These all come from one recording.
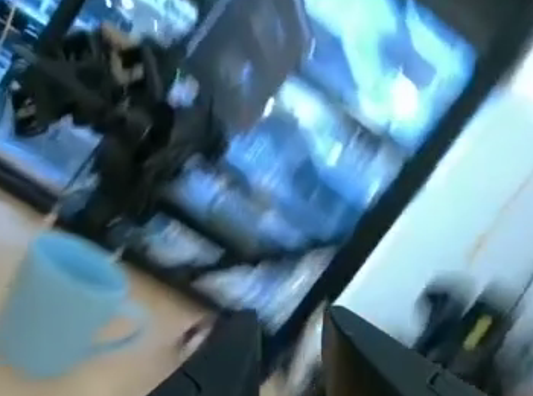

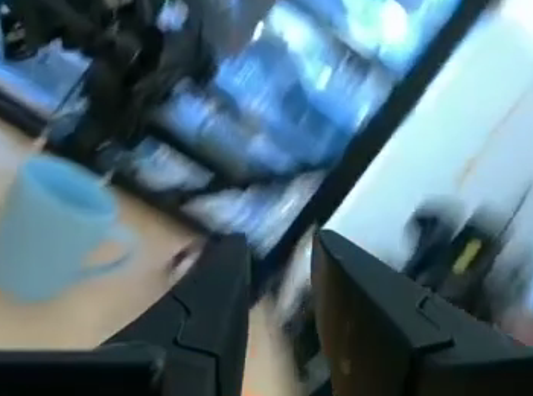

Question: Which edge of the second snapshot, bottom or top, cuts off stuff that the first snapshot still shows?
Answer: top

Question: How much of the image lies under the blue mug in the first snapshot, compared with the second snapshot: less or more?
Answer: less

